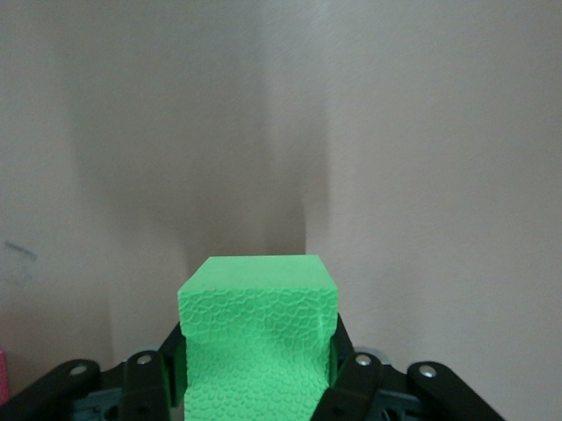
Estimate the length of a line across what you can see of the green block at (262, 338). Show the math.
Actual size ≈ 5.5 cm
Edge pixels: (186, 338), (329, 338)
Size in pixels = 329 - 186 = 143 px
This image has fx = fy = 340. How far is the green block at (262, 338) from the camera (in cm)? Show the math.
Depth = focal length * actual size / size in pixels = 340 * 5.5 / 143 = 13.1 cm
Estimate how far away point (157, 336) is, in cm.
21.8
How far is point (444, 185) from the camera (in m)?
0.208
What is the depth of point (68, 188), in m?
0.201
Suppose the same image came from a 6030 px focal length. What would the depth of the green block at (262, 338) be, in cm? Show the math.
Depth = focal length * actual size / size in pixels = 6030 * 5.5 / 143 = 231.9 cm
